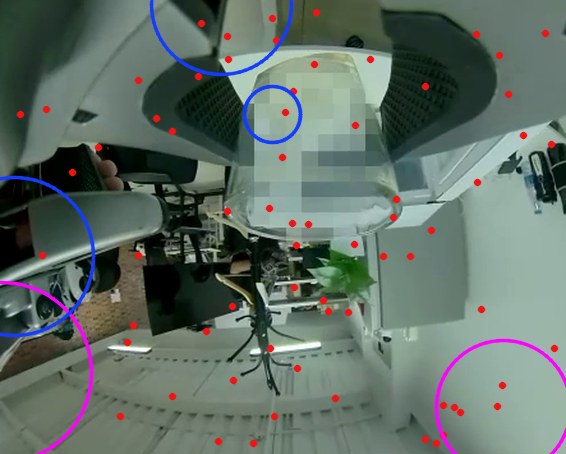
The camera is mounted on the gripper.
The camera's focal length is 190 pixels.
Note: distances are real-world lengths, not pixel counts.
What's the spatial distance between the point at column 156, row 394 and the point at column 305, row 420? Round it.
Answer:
7 feet.
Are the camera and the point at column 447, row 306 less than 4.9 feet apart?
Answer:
Yes.
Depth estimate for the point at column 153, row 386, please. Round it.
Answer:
7 feet.
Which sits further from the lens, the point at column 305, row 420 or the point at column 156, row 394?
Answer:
The point at column 156, row 394.
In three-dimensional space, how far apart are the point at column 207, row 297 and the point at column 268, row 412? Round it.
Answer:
5 feet.
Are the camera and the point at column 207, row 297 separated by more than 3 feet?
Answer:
Yes.
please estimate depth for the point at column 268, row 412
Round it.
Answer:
5 feet.
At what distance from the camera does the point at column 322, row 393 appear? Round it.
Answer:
6 feet.
